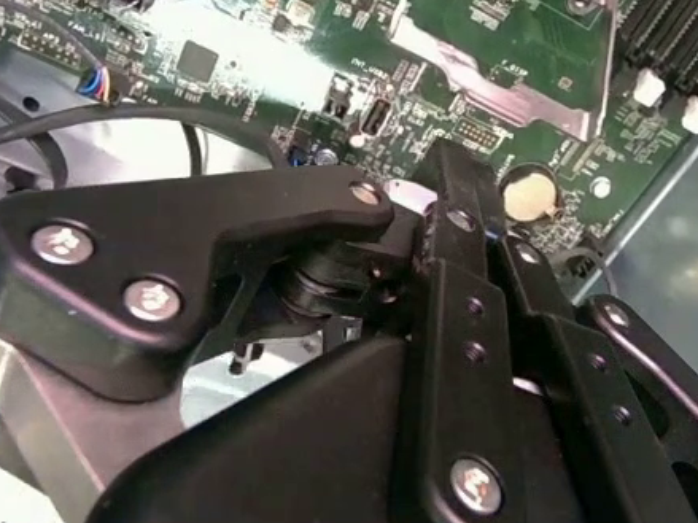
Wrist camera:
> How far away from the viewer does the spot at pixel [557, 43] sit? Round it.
Estimated at 20cm.
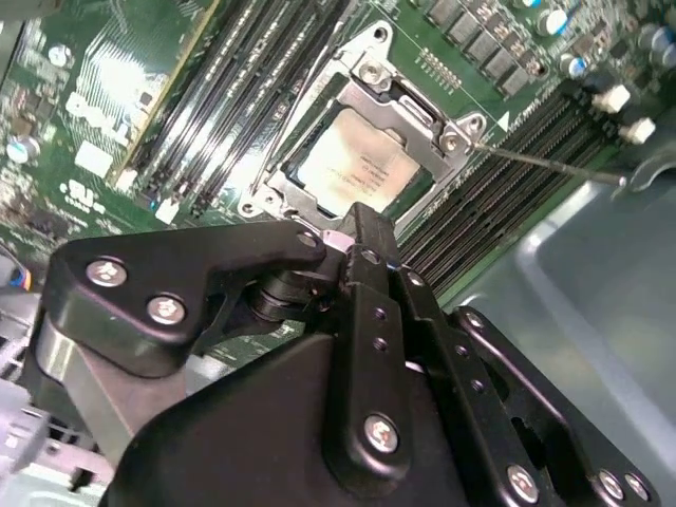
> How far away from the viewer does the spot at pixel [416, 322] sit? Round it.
Estimated at 11cm.
